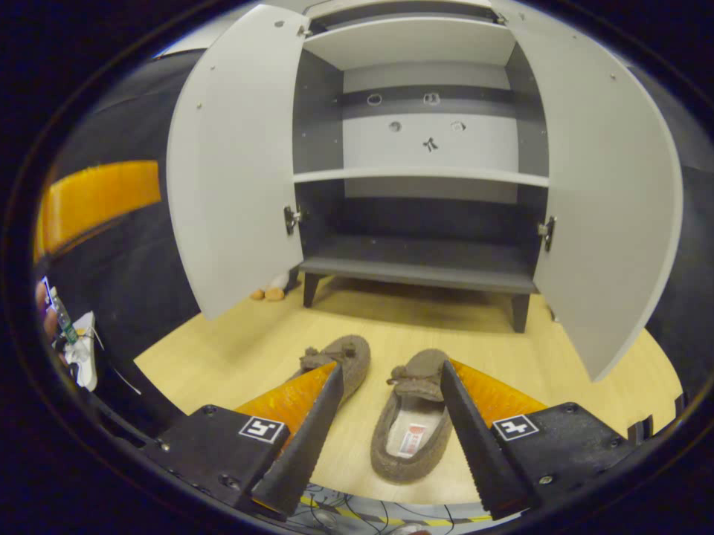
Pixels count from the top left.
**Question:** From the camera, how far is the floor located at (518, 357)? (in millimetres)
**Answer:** 301

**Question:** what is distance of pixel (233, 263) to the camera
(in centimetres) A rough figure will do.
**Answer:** 33

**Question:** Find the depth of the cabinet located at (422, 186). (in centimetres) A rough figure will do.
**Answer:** 57

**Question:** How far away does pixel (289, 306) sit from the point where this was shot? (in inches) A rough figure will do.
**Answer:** 21

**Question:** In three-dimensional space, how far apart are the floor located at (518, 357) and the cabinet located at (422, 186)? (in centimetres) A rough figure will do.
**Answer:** 50

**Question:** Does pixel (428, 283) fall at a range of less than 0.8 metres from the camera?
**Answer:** Yes

